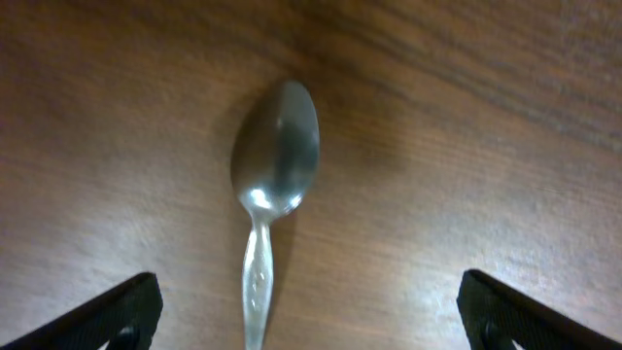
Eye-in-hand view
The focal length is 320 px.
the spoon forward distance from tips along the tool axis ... 2.1 cm
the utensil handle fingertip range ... 3.2 cm
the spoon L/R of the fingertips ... left
